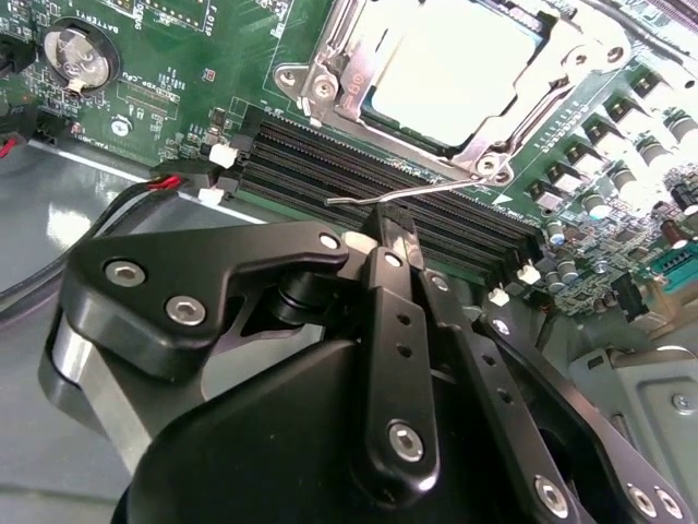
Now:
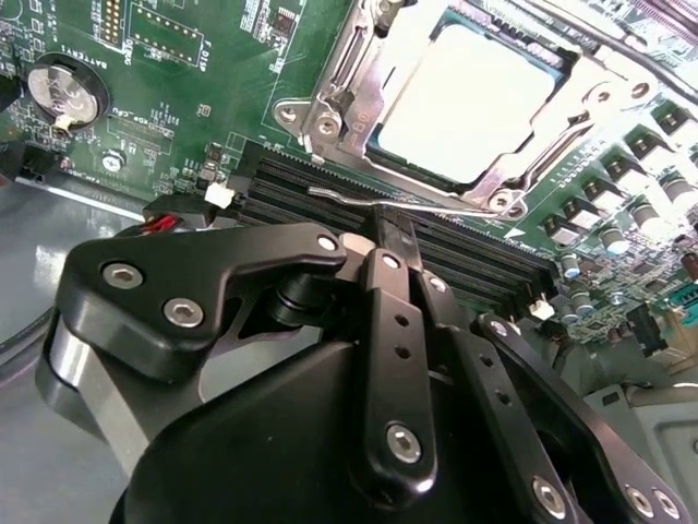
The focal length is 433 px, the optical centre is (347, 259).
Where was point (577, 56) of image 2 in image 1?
[555, 19]
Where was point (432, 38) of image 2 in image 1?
[421, 2]
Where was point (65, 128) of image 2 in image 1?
[78, 90]
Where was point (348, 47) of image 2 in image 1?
[344, 10]
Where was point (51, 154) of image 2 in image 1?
[63, 119]
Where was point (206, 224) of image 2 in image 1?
[210, 184]
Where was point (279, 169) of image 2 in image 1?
[279, 133]
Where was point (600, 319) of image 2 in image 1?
[586, 289]
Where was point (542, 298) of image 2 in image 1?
[529, 263]
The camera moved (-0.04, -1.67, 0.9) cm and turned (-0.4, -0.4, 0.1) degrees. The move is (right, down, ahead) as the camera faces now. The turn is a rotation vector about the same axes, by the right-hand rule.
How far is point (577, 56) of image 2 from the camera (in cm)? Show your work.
In image 1: (555, 19)
Lens distortion: small
Corrected for the turn = (555, 19) rotated by (0.4, 0.4, -0.1) degrees = (559, 14)
Shift in y = 14 - 56 = -42 px
Pixels from centre = 14 - 259 = -245 px
Depth = (focal length * move down - pixels from centre * move ahead) / shift = (433 * (-1.67) - (-245) * 0.9) / (-42) = (-723.11 - (-220.5)) / (-42) = -502.61 / (-42) = 12.0 cm
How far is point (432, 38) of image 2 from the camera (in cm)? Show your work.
In image 1: (421, 2)
Lens distortion: small
Corrected for the turn = (421, 2) rotated by (0.4, 0.4, -0.1) degrees = (424, -3)
Shift in y = -3 - 38 = -41 px
Pixels from centre = -3 - 259 = -262 px
Depth = (focal length * move down - pixels from centre * move ahead) / shift = (433 * (-1.67) - (-262) * 0.9) / (-41) = (-723.11 - (-235.8)) / (-41) = -487.31 / (-41) = 11.9 cm
